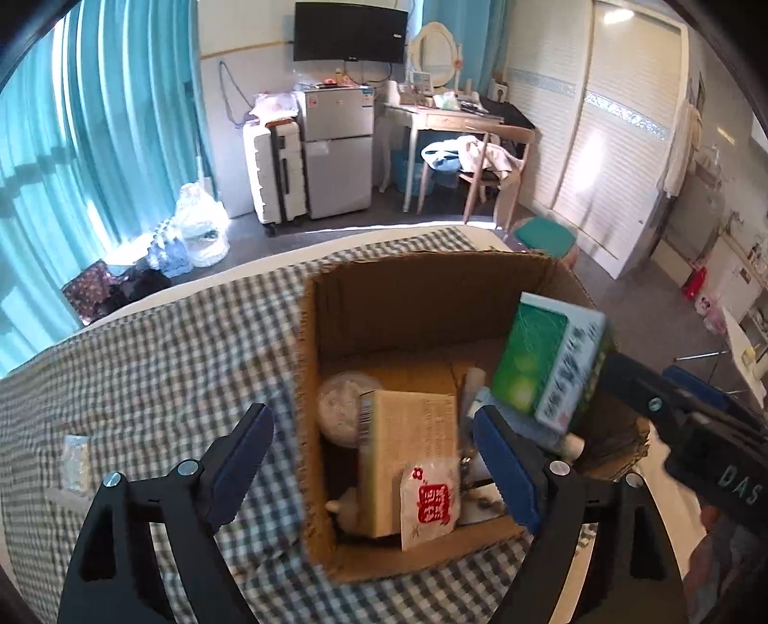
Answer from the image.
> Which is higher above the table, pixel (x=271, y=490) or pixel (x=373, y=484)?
pixel (x=373, y=484)
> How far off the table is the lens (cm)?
31.5 centimeters
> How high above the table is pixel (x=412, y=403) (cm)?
11.8 centimeters
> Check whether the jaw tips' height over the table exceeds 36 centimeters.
no
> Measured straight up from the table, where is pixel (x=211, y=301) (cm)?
2.3 centimeters
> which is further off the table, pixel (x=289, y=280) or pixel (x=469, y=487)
pixel (x=469, y=487)
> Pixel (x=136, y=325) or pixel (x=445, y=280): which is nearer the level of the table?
pixel (x=136, y=325)
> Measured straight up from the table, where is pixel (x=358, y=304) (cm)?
9.5 centimeters
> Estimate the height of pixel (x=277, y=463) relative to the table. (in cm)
0.0 centimeters
